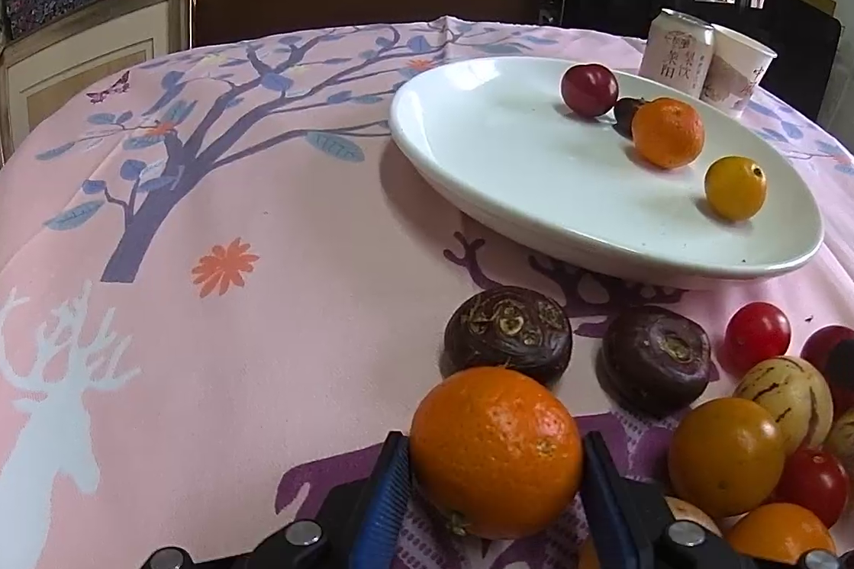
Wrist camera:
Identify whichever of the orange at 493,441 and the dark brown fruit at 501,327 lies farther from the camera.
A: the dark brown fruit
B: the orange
A: the dark brown fruit
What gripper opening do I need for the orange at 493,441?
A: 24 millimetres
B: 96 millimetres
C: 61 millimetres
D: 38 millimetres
D: 38 millimetres
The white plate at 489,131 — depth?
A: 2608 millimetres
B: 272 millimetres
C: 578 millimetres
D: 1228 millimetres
B: 272 millimetres
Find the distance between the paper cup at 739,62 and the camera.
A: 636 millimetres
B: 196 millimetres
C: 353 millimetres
C: 353 millimetres
